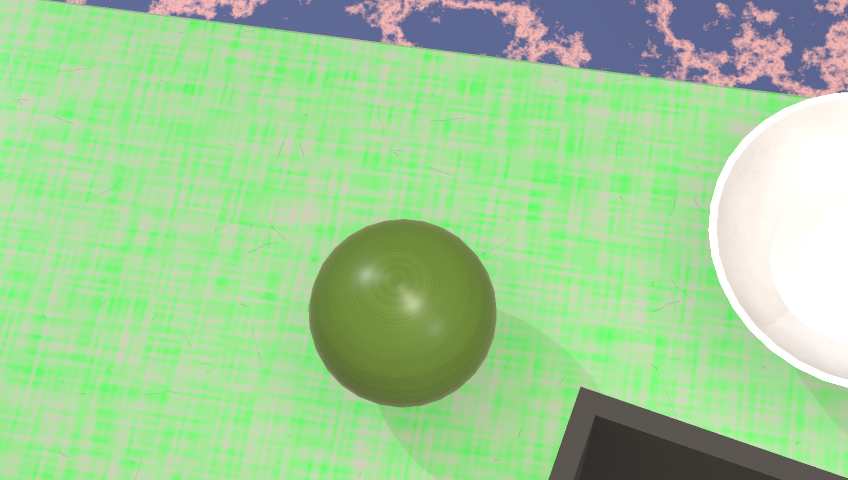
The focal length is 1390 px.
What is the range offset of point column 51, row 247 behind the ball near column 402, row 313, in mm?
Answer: 94
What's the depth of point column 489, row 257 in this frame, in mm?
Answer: 584
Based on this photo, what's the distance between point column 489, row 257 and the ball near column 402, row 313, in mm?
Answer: 91
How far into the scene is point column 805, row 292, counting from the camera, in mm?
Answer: 567
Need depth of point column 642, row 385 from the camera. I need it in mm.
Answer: 560
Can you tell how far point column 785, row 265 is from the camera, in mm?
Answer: 572
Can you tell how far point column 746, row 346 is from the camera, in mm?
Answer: 564
